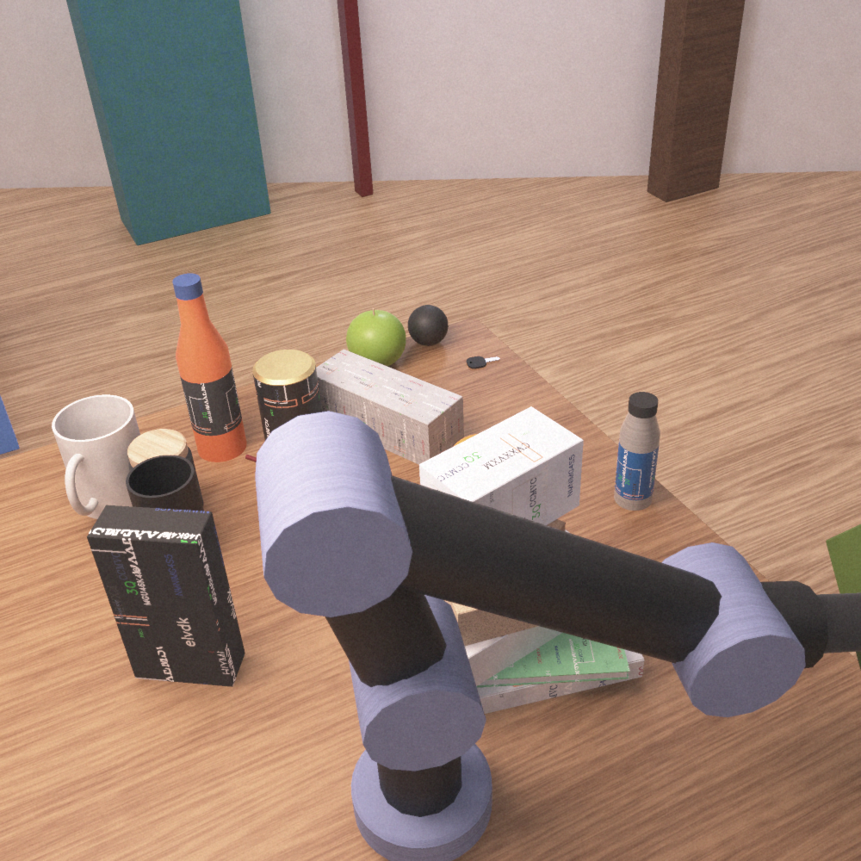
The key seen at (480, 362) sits 52.4 inches from the camera.
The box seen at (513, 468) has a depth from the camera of 30.9 inches.
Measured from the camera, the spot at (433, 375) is 51.7 inches away.
